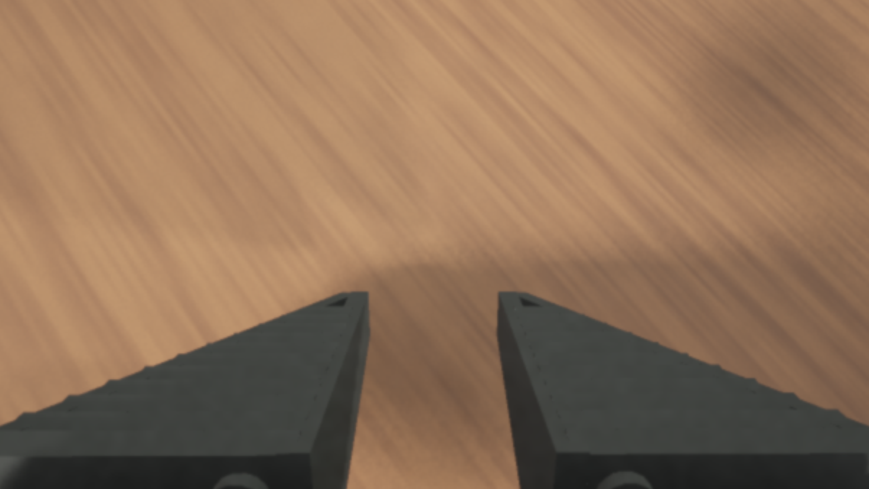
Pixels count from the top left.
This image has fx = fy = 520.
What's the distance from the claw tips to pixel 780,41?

5.5 in

